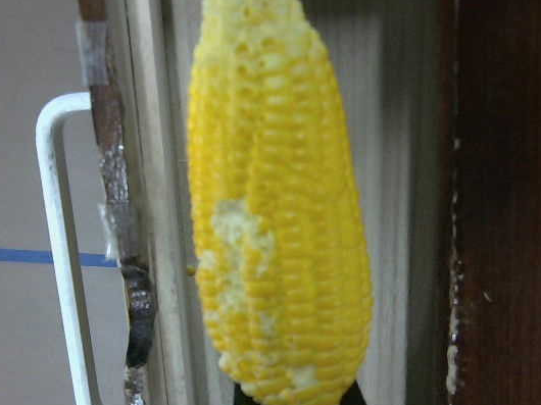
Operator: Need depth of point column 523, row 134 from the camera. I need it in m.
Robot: 0.158 m.
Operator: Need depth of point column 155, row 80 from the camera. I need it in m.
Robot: 0.163 m.
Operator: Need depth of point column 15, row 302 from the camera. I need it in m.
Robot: 0.358 m.
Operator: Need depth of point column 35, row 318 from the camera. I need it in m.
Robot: 0.362 m.
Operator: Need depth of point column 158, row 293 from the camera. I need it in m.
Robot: 0.178 m.
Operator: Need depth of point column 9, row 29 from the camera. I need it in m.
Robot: 0.325 m.
